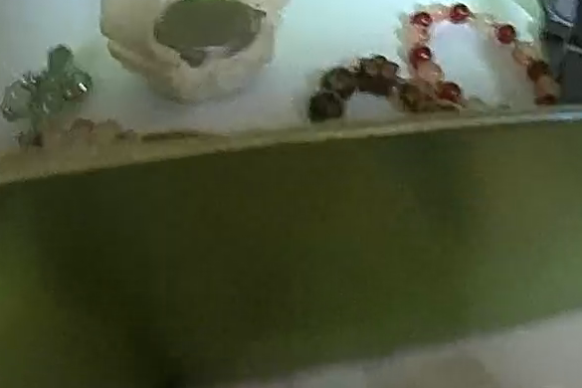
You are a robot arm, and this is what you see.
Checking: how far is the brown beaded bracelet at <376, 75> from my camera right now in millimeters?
184 millimeters
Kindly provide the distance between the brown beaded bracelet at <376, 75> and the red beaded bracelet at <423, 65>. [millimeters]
20 millimeters
